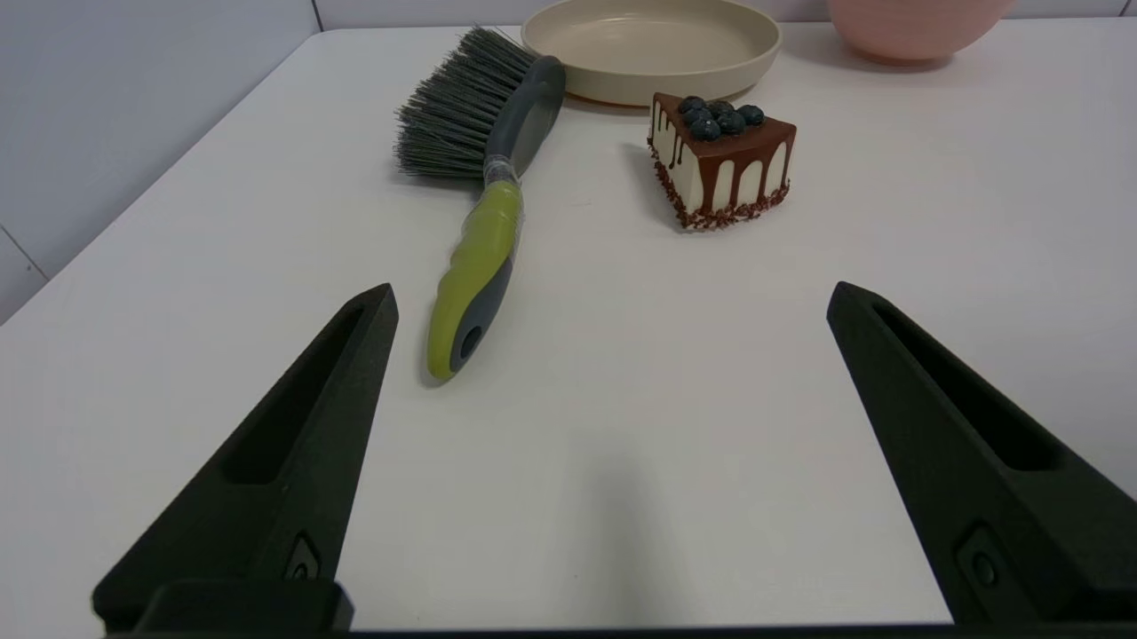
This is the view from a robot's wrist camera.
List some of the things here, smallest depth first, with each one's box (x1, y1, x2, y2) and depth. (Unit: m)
1. chocolate cake slice: [648, 93, 797, 229]; 0.288 m
2. green and gray brush: [396, 28, 565, 380]; 0.345 m
3. beige plate: [521, 0, 782, 106]; 0.501 m

